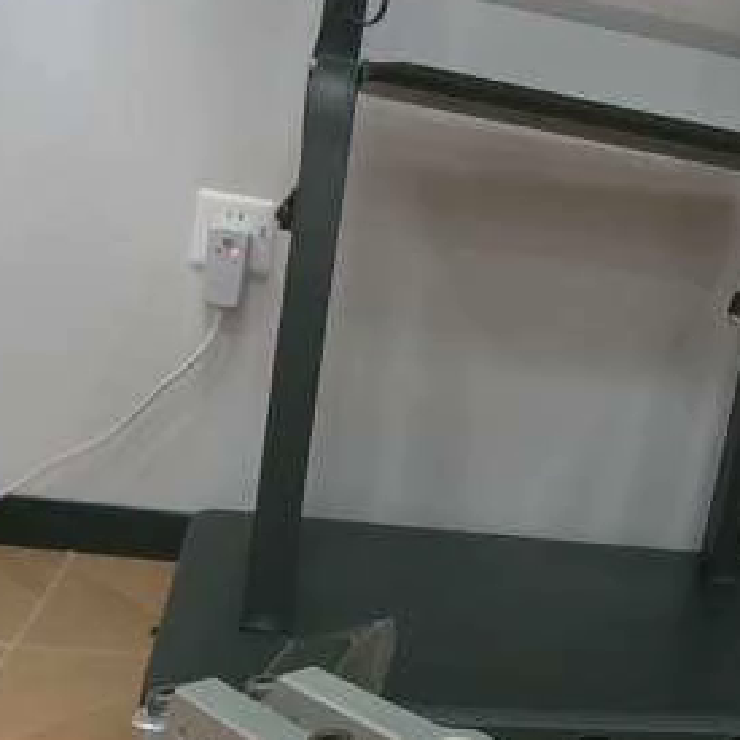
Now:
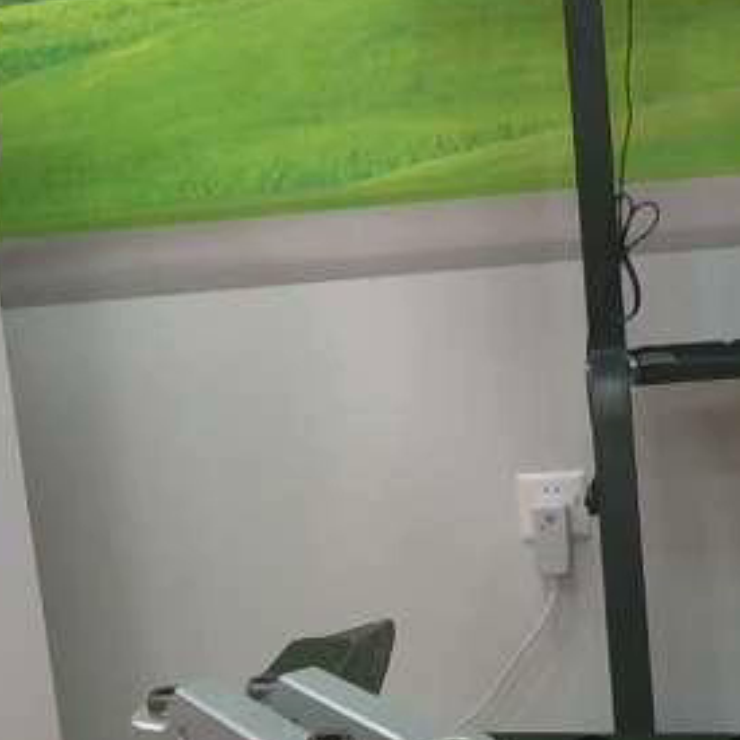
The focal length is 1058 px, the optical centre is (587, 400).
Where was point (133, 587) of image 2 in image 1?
out of view
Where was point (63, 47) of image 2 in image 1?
out of view
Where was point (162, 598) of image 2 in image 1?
out of view
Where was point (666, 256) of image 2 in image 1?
out of view
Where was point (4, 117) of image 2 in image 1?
out of view
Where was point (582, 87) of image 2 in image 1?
out of view
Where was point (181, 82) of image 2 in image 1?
out of view
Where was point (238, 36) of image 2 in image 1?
out of view
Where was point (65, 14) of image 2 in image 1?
out of view
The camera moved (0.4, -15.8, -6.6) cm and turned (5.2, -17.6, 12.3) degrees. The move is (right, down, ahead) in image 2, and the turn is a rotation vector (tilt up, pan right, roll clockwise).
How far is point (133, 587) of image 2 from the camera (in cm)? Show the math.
In image 1: out of view, so can't triangulate
Depth ≈ 135.8 cm
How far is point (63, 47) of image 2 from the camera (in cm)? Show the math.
In image 1: out of view, so can't triangulate
Depth ≈ 127.0 cm
